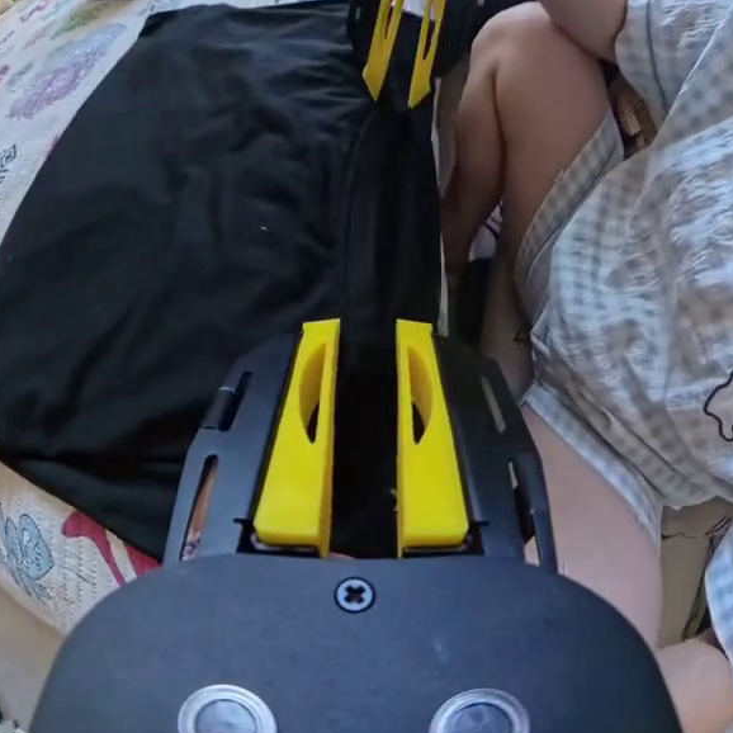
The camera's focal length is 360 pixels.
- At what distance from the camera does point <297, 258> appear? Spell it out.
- twenty-two centimetres
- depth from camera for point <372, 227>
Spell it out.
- twenty-three centimetres
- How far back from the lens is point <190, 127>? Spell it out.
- twenty-four centimetres
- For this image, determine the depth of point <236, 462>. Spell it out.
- eight centimetres
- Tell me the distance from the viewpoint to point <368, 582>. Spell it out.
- five centimetres
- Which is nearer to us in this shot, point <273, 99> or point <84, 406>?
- point <84, 406>
